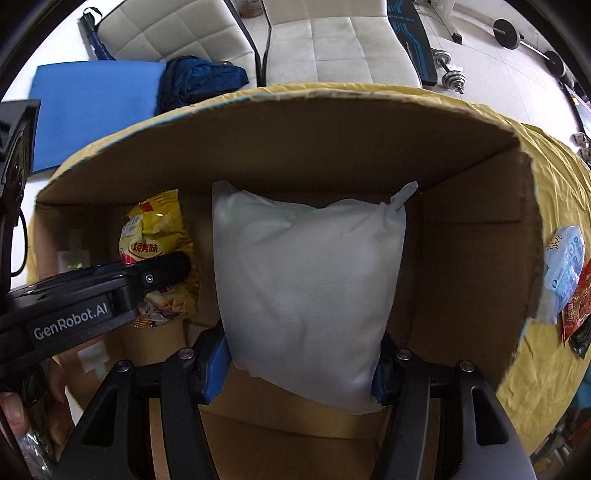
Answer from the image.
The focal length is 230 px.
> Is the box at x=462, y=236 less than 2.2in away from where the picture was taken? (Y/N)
N.
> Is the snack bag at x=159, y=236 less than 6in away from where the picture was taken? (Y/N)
Y.
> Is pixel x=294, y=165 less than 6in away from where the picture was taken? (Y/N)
Y.
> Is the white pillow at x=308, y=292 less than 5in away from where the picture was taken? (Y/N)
Y.
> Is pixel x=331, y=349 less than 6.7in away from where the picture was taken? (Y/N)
Y.
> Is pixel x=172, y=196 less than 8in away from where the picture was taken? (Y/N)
Y.
